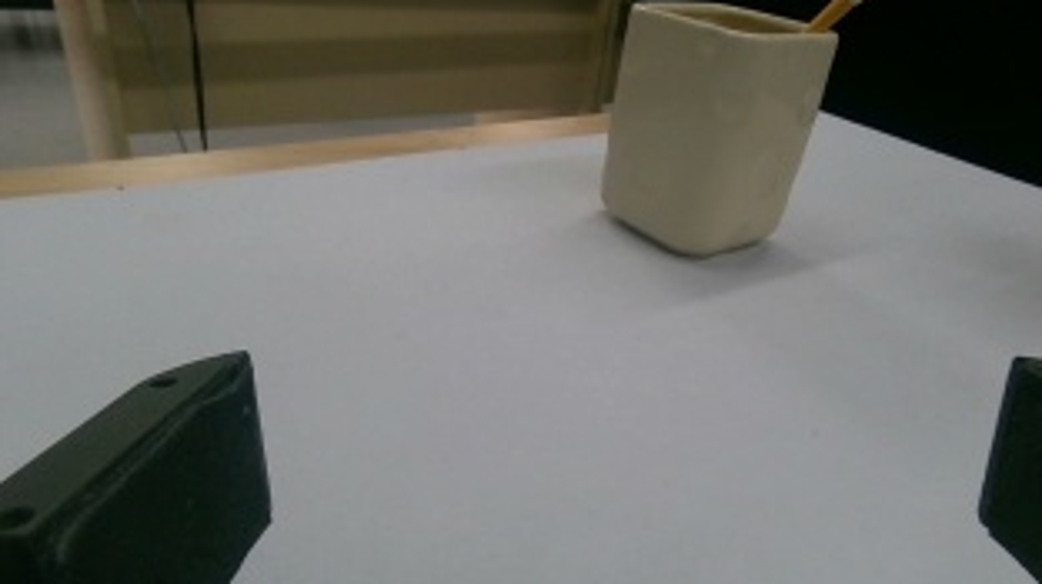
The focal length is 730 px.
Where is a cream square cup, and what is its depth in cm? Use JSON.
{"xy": [723, 78], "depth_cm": 32.0}
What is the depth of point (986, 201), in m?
0.507
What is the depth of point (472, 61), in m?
1.738
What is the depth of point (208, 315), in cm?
27.9
